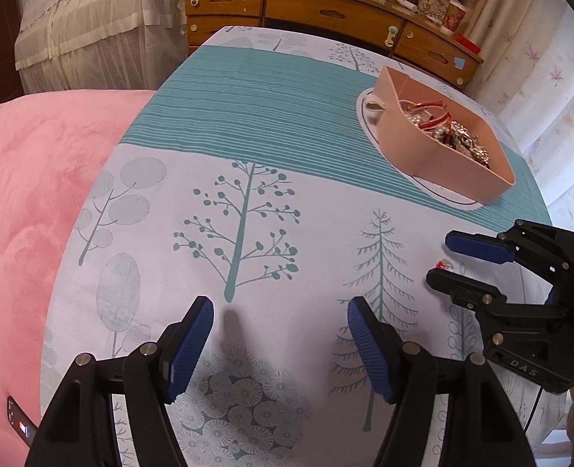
Prompt: which is deeper the spot at pixel (220, 253) or the spot at pixel (363, 326)
A) the spot at pixel (220, 253)
B) the spot at pixel (363, 326)
Response: A

Prompt: Which is farther out, the spot at pixel (195, 203) or the spot at pixel (232, 95)?
A) the spot at pixel (232, 95)
B) the spot at pixel (195, 203)
Response: A

Prompt: Straight-line distance, the spot at pixel (220, 253) to the spot at pixel (232, 95)?
A) 17.5 cm
B) 11.9 cm
Response: A

Prompt: Is it the spot at pixel (156, 154) or the spot at pixel (247, 419) that's closer to the camera?
A) the spot at pixel (156, 154)
B) the spot at pixel (247, 419)
Response: B

Prompt: In this picture, how far from the camera is the spot at pixel (472, 140)?
A) 43.2 cm
B) 14.2 cm
C) 24.7 cm
Response: C

Prompt: What's the distance between the spot at pixel (363, 326) and the spot at pixel (195, 203)?
A) 13.5 cm
B) 4.8 cm
C) 6.8 cm
D) 9.6 cm
Response: A

